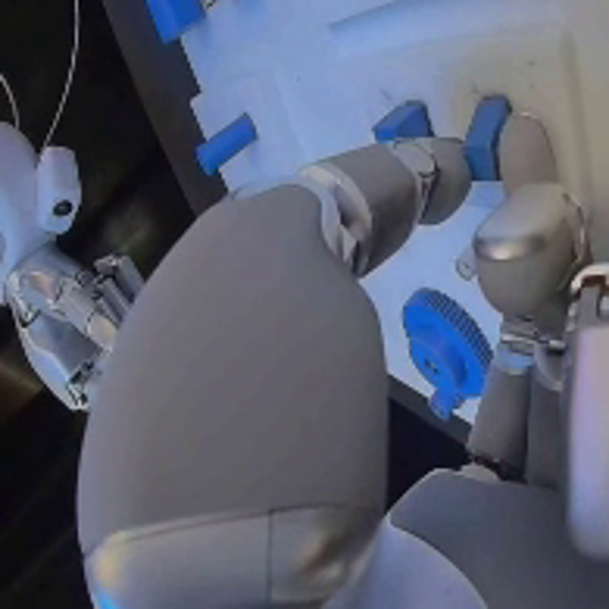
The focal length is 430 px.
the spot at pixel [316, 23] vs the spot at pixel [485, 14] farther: the spot at pixel [316, 23]
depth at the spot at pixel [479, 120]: 4.5 in
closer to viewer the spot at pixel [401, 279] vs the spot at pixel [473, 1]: the spot at pixel [473, 1]
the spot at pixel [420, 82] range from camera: 5.4 in
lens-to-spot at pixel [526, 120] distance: 4.1 in
